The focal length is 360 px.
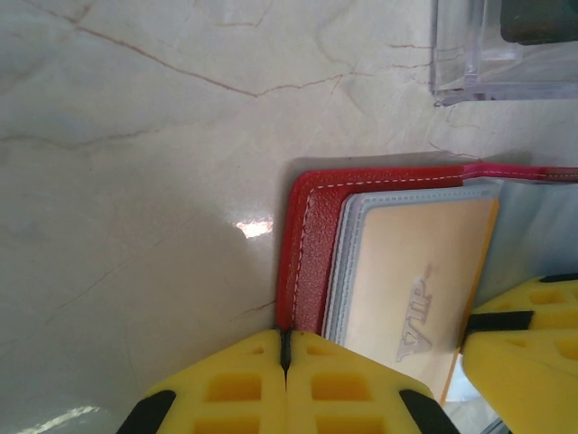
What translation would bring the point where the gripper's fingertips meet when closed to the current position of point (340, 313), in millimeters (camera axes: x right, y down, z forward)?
(14, -10, 0)

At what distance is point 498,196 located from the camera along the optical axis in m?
0.116

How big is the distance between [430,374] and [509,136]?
8.8 cm

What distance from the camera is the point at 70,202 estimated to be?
0.057 metres

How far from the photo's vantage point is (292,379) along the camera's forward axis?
66 millimetres

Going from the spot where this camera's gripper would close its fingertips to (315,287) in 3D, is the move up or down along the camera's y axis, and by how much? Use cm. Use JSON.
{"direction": "up", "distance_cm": 1.8}

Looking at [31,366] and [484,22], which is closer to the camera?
[31,366]

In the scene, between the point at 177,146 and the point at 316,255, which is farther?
the point at 316,255

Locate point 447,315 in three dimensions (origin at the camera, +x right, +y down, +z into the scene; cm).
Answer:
(5.4, 3.2, 11.7)

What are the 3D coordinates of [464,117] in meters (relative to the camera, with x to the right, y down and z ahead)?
(0.054, -0.030, 0.105)

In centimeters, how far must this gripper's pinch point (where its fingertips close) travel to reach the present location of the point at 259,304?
1.7

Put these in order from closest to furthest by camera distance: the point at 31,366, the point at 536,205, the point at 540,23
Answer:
the point at 31,366 → the point at 540,23 → the point at 536,205

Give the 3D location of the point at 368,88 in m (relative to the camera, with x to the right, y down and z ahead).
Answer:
(0.019, -0.030, 0.082)

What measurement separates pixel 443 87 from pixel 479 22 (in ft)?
0.064

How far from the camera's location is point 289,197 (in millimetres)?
80

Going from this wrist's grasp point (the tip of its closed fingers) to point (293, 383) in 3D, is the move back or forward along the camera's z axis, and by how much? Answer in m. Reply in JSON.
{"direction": "back", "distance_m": 0.028}

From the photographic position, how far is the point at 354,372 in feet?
0.226

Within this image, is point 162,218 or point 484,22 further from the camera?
point 484,22

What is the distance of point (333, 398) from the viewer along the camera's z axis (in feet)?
0.231

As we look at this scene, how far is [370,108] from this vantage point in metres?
0.084

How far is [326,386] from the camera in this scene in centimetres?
6.9

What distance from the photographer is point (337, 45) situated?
0.073 metres

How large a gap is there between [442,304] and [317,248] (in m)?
0.056

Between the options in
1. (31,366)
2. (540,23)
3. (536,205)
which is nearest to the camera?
(31,366)

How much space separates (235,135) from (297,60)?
0.064 ft

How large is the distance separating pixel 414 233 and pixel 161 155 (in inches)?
2.71

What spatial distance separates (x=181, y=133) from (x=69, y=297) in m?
0.035
